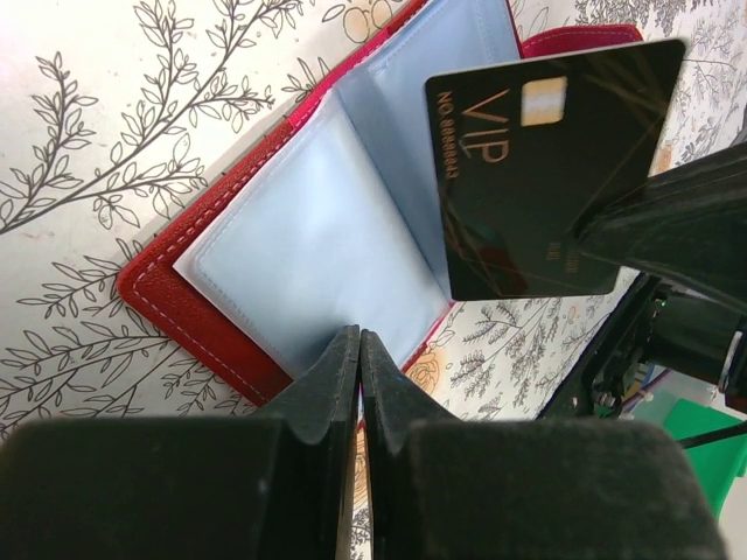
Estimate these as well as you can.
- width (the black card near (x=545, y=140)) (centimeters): 5.2
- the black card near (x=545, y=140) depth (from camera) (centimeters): 11.0
